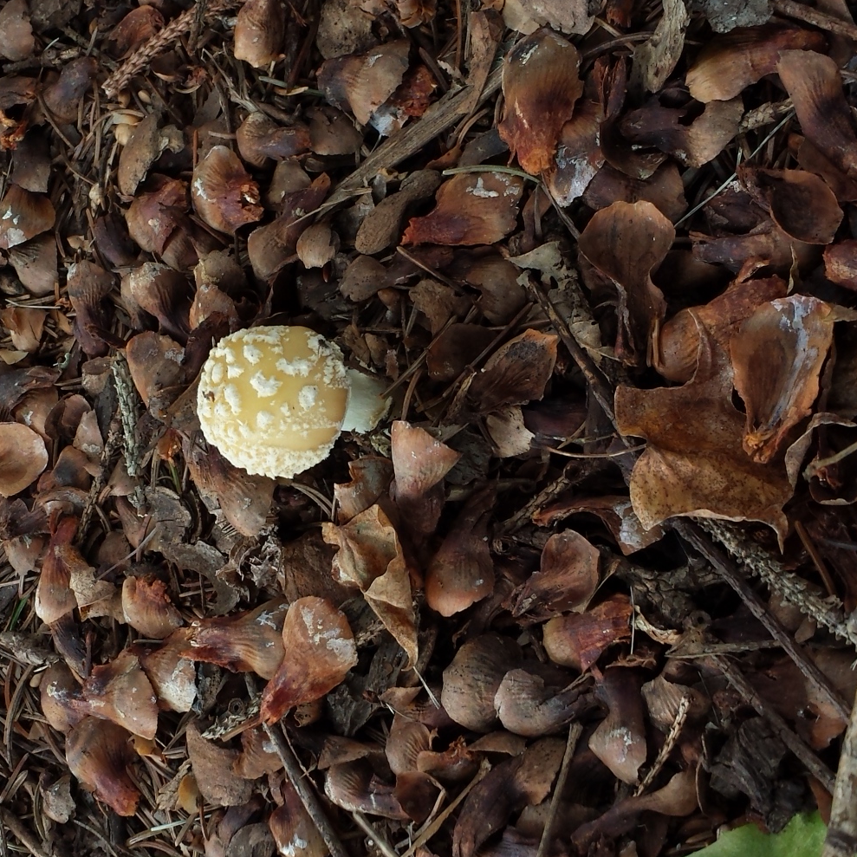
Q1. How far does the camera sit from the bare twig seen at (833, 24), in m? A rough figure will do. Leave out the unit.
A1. 0.21

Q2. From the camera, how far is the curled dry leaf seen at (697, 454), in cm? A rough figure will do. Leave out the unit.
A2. 21

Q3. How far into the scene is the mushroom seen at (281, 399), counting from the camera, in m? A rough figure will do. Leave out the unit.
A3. 0.22

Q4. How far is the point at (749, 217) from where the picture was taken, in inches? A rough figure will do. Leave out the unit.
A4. 9

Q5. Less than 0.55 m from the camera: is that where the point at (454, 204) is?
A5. yes

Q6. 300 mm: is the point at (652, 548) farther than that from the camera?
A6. no

